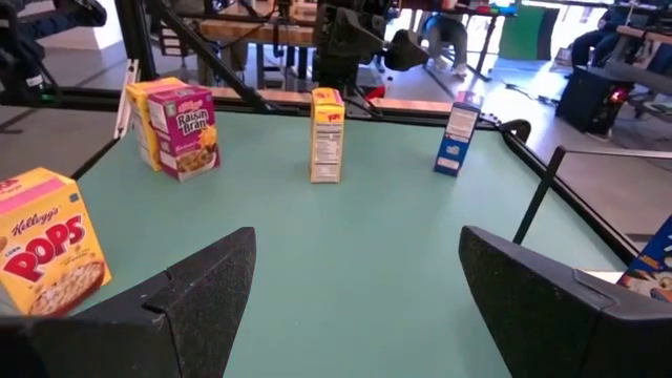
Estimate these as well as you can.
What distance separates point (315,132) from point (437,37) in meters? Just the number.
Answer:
4.134
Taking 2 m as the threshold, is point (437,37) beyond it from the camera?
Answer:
yes
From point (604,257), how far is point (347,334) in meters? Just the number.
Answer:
0.359
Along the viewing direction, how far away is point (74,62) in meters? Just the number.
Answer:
3.109
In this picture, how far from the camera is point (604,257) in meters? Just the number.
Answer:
0.437
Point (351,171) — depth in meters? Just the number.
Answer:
0.570
